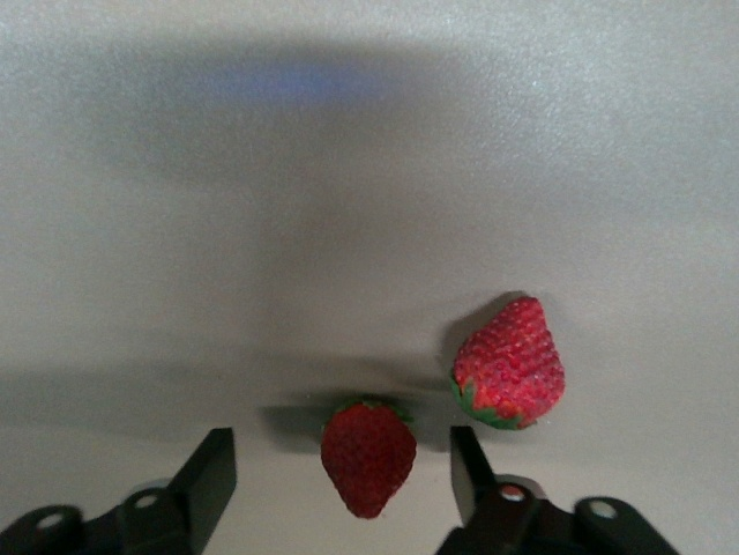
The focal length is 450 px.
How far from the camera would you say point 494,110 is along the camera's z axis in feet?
0.382

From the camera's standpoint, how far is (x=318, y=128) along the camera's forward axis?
120 millimetres

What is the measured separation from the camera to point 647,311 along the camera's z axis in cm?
13.6

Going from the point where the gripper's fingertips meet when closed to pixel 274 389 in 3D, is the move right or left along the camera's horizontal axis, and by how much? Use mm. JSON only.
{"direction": "left", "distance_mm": 23}

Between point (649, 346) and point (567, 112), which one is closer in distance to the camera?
point (567, 112)

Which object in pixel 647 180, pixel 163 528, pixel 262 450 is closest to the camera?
pixel 163 528

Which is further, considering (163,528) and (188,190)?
(188,190)

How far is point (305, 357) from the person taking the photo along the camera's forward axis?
148mm

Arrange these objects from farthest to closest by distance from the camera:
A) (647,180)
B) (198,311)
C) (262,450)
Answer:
1. (262,450)
2. (198,311)
3. (647,180)

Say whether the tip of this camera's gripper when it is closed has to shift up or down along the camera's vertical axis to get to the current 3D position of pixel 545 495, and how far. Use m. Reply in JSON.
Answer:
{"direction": "down", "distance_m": 0.020}

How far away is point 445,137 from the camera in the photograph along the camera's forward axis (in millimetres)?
119

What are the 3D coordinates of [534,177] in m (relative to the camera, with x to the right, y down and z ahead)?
(0.044, -0.028, 0.122)

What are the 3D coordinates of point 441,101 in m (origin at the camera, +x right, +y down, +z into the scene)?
(0.018, -0.046, 0.116)

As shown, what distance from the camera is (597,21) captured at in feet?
0.353

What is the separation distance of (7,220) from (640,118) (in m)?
0.183

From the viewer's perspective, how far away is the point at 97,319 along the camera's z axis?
0.146 meters

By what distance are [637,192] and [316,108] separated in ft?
0.298

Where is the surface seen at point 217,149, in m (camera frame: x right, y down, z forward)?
(-0.043, -0.036, 0.124)

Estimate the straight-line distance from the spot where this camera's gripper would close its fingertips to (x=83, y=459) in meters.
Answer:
0.101

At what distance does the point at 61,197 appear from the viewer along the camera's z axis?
0.430ft

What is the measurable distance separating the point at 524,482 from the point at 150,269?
0.147m

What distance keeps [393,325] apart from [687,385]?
9.9 cm

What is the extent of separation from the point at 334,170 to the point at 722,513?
0.612ft

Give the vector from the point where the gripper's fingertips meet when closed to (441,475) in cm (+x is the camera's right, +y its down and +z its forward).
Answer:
(3.6, 1.3, 0.1)

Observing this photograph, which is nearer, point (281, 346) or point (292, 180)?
point (292, 180)

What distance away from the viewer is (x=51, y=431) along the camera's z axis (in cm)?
16.5
